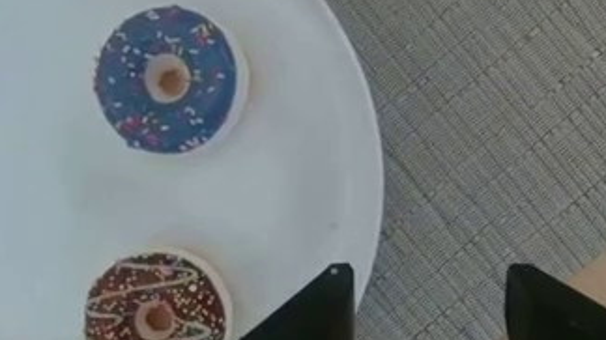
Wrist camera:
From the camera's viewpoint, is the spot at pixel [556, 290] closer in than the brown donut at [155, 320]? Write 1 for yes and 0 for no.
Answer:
1
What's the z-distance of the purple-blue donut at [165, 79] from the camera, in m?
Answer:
0.200 m
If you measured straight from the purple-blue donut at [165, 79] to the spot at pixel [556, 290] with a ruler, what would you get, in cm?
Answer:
14.8 cm
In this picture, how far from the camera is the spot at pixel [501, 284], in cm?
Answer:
20.0 cm
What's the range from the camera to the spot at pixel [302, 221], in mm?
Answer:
205 mm
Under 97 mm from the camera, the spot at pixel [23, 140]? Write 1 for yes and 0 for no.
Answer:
0
